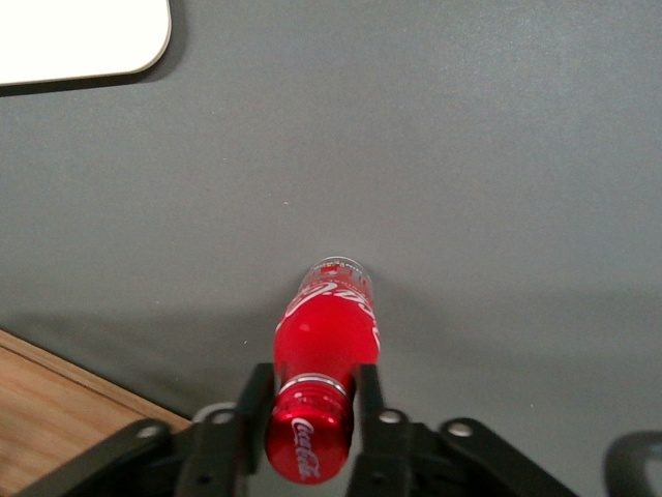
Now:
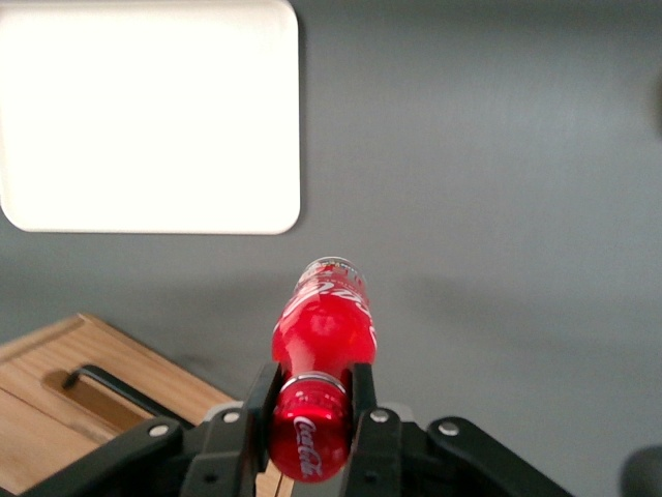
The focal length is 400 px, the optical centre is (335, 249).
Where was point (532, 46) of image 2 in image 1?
out of view
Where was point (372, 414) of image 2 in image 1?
on the gripper
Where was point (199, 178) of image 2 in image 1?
out of view
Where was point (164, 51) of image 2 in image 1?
out of view
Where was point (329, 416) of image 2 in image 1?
moved
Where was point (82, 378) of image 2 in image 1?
out of view
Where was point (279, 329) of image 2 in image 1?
moved
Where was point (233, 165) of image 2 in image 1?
out of view
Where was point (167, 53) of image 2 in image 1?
out of view
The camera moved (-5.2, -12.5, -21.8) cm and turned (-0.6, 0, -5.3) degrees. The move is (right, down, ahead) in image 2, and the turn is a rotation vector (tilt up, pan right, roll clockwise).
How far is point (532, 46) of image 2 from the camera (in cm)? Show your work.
Match in image 1: out of view, so can't triangulate
Depth ≈ 44.9 cm
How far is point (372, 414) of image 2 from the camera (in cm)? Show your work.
Match in image 1: it moves with the camera, so can't triangulate
Depth ≈ 10.9 cm
